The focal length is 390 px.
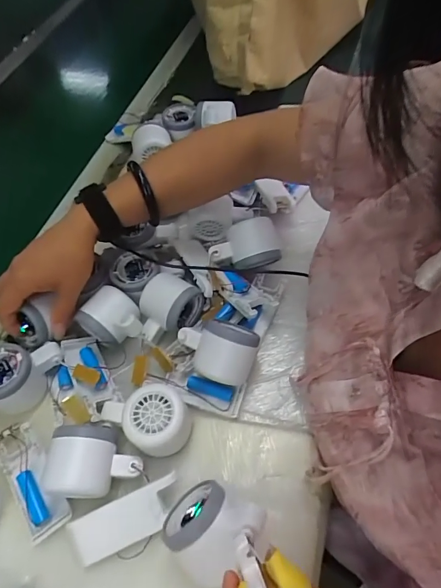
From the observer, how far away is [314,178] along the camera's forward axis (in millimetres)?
356

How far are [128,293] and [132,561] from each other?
0.839 ft

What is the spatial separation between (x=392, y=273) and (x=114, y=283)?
11.43 inches

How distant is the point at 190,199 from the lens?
428 millimetres

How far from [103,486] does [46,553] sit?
0.077 meters

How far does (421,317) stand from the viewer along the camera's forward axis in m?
0.260

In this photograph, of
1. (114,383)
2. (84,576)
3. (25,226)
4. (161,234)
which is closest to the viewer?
(84,576)

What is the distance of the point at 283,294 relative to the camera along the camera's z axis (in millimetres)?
472

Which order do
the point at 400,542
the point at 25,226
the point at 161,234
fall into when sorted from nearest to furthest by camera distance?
the point at 400,542, the point at 161,234, the point at 25,226

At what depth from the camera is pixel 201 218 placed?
1.637 feet

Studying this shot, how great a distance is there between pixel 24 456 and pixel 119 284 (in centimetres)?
19.5

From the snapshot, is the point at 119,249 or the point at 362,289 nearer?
the point at 362,289

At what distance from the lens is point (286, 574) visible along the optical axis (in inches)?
9.61

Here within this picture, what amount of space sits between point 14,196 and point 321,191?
1.488 meters

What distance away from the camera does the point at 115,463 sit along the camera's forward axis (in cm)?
35.5

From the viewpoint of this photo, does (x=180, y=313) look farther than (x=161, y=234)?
No

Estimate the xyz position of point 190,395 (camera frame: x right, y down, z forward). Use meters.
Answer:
(-0.032, 0.108, 0.419)

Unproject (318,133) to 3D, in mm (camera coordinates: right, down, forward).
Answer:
(80, -132, 323)

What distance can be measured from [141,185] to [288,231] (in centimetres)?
21.7

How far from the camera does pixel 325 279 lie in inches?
14.61

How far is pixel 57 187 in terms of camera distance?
166.2cm

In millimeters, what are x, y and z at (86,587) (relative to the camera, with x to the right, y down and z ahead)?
(-115, 251, 337)

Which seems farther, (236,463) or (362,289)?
(236,463)
